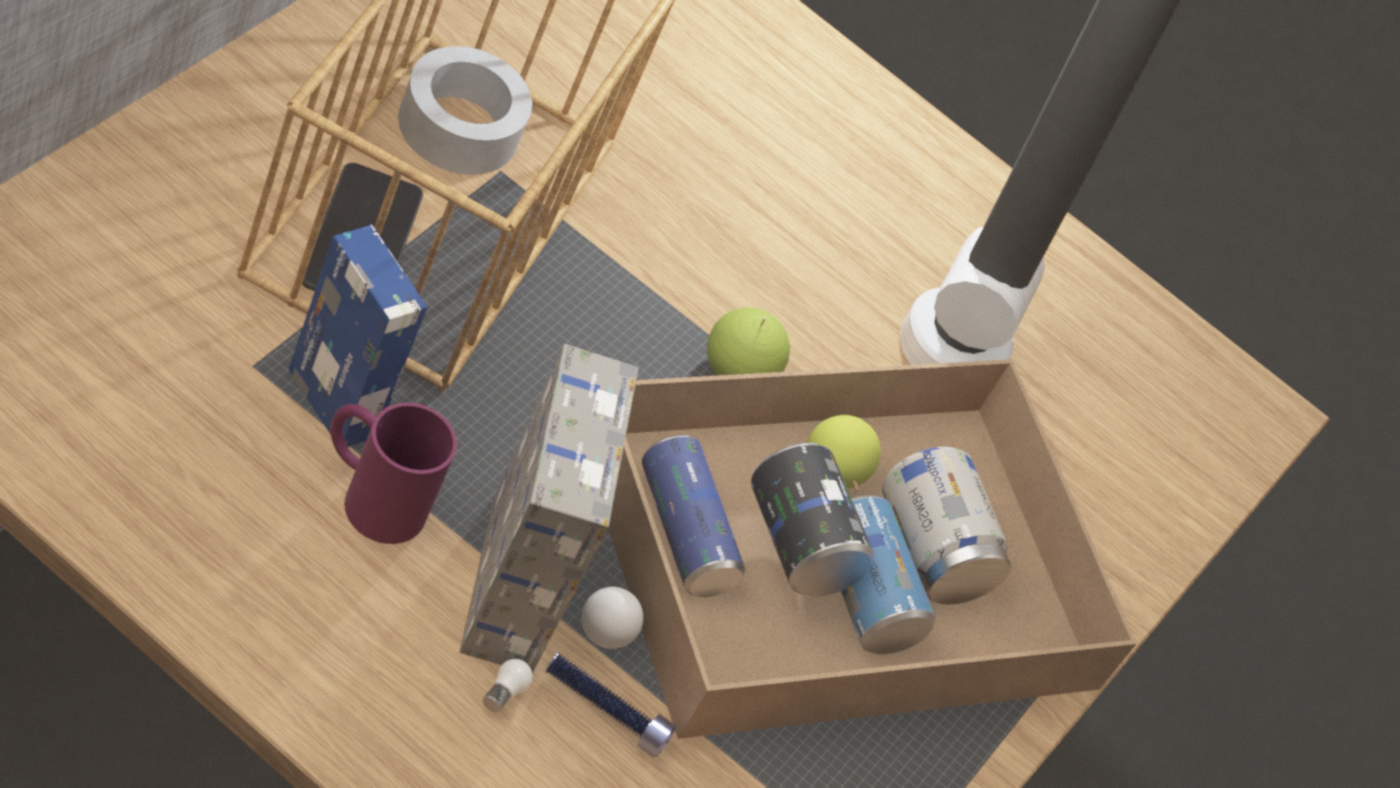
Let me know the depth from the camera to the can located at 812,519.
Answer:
2.28 m
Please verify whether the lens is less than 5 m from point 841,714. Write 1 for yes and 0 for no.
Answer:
1
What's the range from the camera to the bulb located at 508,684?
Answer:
2.19 m
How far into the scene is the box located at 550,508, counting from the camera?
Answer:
2.06 m
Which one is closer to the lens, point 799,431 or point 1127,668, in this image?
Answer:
Point 799,431
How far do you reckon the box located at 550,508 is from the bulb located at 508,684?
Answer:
0.19 m
